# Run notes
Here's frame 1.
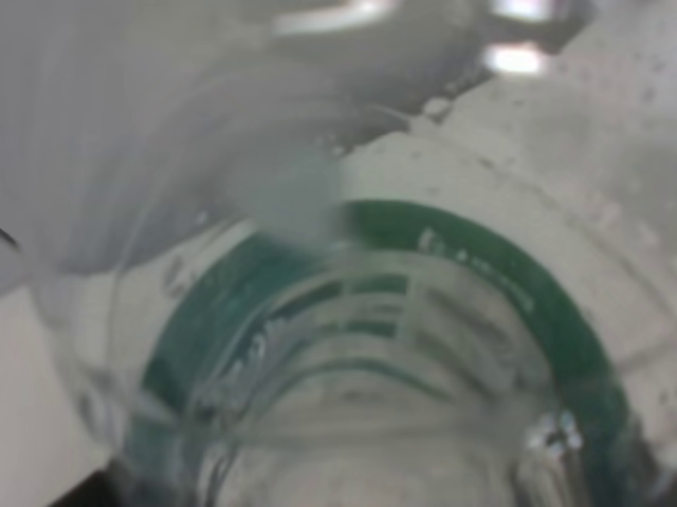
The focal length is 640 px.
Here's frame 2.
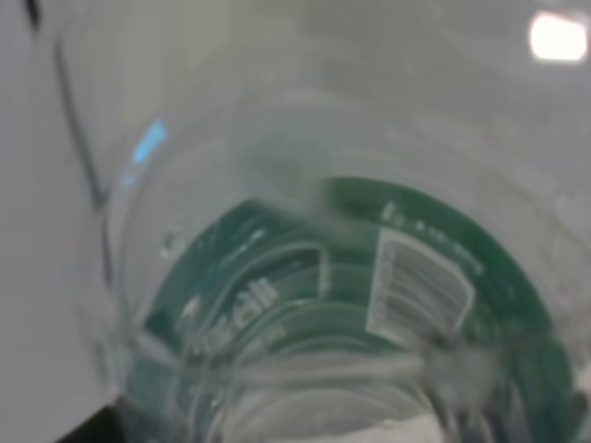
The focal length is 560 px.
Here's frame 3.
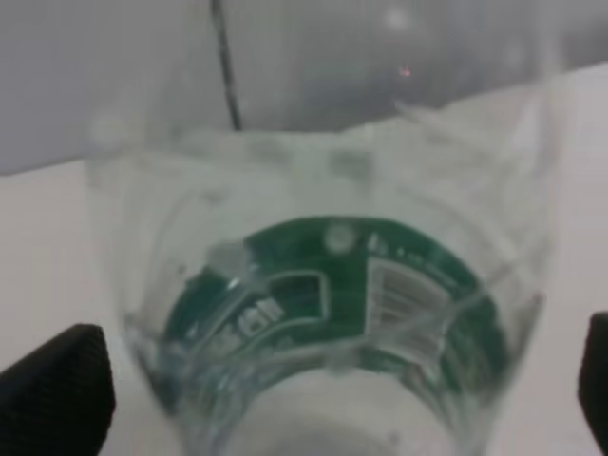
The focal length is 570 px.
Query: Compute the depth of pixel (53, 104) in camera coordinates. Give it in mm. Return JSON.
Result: {"estimate_mm": 286}
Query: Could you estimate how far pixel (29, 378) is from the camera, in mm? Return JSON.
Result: {"estimate_mm": 98}
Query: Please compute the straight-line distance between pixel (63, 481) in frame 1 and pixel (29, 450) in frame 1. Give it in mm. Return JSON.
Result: {"estimate_mm": 23}
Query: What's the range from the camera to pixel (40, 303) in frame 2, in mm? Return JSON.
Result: {"estimate_mm": 280}
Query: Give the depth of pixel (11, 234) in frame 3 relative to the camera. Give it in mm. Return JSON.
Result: {"estimate_mm": 212}
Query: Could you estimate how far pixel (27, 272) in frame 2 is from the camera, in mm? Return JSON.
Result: {"estimate_mm": 274}
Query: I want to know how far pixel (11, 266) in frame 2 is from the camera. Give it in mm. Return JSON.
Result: {"estimate_mm": 270}
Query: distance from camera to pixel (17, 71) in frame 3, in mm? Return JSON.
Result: {"estimate_mm": 273}
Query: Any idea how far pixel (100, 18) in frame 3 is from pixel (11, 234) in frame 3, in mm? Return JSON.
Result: {"estimate_mm": 118}
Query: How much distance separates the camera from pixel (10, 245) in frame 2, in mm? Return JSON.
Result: {"estimate_mm": 268}
